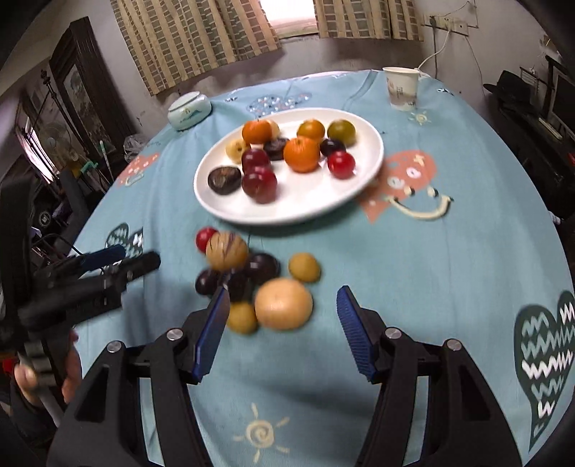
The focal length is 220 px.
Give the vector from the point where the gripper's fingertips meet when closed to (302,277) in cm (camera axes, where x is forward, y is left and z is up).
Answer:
(5.1, -1.3, 0.1)

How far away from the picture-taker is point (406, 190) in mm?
223

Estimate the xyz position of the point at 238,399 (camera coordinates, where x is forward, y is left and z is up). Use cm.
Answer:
(14.0, 3.8, -13.4)

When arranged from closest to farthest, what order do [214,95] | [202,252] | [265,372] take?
1. [265,372]
2. [202,252]
3. [214,95]

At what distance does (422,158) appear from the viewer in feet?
0.796

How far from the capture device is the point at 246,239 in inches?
9.39

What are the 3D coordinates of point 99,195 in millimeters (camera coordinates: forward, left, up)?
(1814, 2092, 438)

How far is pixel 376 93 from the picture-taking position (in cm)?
40.2

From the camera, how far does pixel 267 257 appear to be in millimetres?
198

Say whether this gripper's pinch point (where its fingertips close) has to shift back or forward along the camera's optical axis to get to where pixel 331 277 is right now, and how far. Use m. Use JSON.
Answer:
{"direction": "forward", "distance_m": 0.059}

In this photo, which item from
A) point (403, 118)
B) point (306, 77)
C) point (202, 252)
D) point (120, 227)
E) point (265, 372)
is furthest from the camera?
point (306, 77)

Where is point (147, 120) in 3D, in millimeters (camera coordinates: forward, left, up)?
(1263, 1036, 860)

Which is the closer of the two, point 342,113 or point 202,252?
point 202,252

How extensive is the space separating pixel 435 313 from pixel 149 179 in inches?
21.02

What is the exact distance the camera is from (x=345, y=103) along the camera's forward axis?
383 millimetres

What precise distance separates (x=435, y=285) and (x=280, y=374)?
0.148m

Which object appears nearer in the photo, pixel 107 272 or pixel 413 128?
pixel 107 272

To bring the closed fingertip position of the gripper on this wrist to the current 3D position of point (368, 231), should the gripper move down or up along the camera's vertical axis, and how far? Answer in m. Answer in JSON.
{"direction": "up", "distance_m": 0.040}

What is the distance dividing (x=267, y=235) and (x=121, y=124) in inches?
68.21

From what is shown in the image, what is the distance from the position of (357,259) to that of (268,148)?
0.648ft

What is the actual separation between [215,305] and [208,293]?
3.93 inches

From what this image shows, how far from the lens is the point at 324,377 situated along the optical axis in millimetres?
139

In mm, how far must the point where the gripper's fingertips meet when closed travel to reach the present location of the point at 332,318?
61

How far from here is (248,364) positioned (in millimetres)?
158

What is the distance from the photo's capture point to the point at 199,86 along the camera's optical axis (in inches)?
40.95

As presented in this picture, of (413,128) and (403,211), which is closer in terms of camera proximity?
(403,211)

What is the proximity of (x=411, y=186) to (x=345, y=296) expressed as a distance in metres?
0.190
